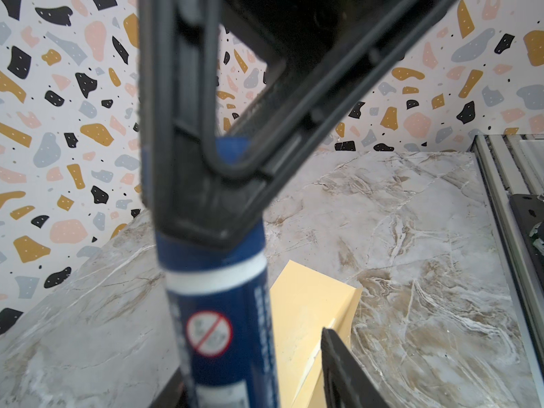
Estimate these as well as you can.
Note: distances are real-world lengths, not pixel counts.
Pixel (337, 255) and pixel (30, 102): distance?
Answer: Roughly 23.4 inches
What depth would a depth sensor at the camera report for pixel (510, 221)?
Answer: Roughly 13.5 inches
Find the depth of pixel (337, 255).
Answer: Roughly 14.3 inches
how far pixel (46, 44) from pixel (477, 178)
Answer: Roughly 32.5 inches
Tell me how far into the scene pixel (30, 102) sits, measured from the camera.
Answer: Roughly 16.3 inches
